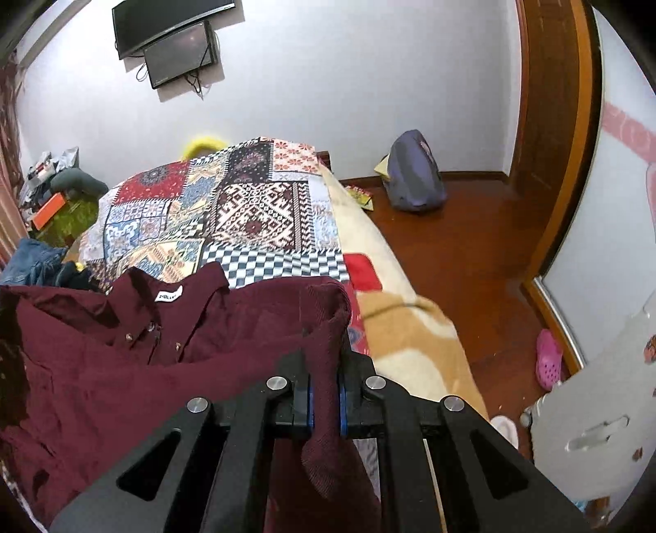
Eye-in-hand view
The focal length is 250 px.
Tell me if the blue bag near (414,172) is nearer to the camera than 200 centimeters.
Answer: Yep.
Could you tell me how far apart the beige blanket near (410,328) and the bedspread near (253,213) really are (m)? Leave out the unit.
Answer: 0.399
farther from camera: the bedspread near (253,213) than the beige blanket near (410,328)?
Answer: Yep.
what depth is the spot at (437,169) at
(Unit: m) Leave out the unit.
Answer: 1.264
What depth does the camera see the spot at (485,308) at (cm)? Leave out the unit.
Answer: 83.1
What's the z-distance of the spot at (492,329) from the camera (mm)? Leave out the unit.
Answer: 763
